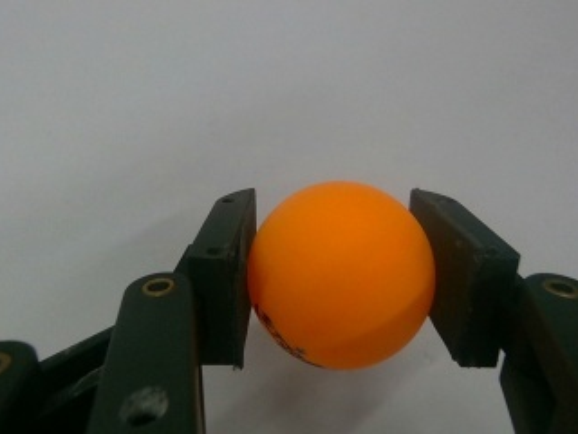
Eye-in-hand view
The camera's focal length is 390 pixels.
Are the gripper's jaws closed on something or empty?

The jaws are closed on a round object, holding it between them.

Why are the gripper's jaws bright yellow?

They aren't bright yellow; the jaws are dark, close to black.

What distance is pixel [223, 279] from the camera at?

About 76 millimetres

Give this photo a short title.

Held in the Gripper

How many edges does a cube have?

A cube has twelve edges.

